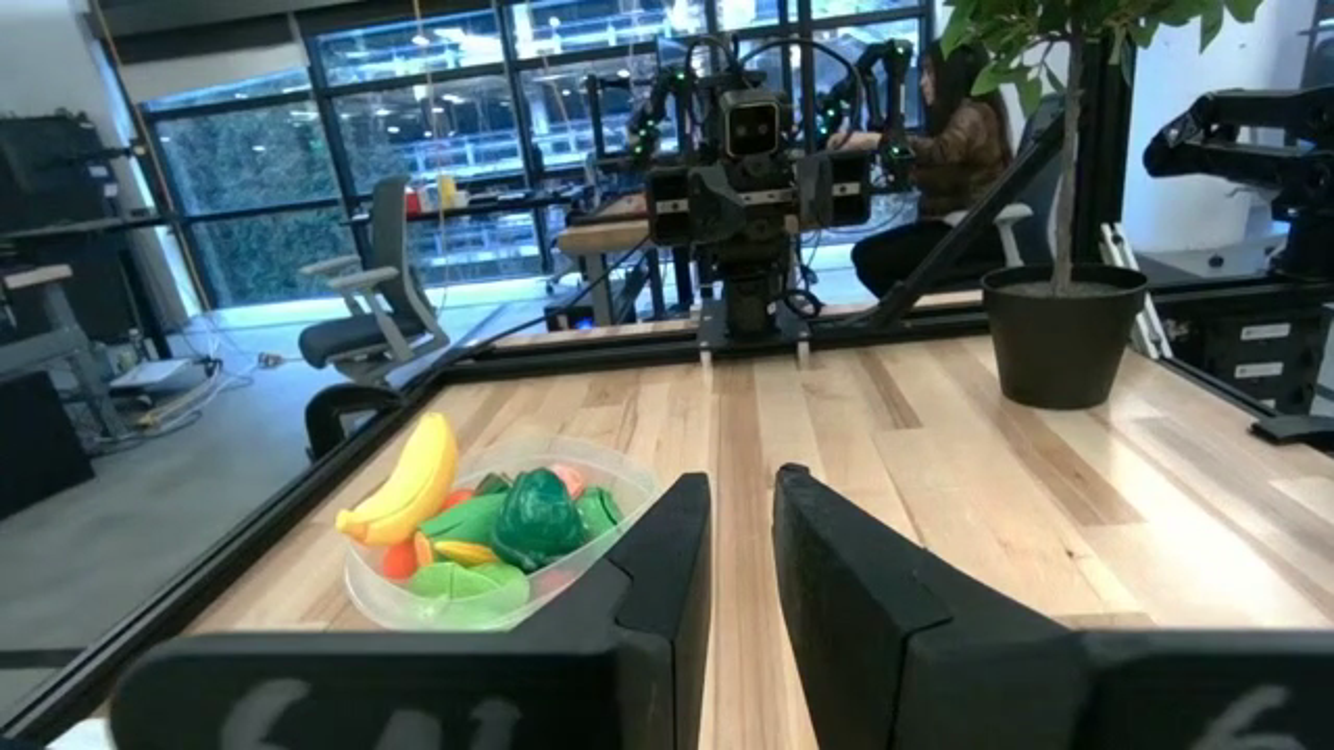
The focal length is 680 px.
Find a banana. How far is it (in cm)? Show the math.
Location: (382, 521)
Edges: (360, 543), (453, 436)
Size in the image = √((453 − 360)² + (543 − 436)²) = 142 px
True size ≈ 8.1 cm
Depth = focal length × true size ÷ size in the image = 680 × 8.1 ÷ 142 = 38.8 cm
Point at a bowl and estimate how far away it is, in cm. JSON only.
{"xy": [401, 611], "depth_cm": 32.8}
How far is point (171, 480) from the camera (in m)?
2.74
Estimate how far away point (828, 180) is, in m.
0.55
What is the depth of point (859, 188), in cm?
56.9
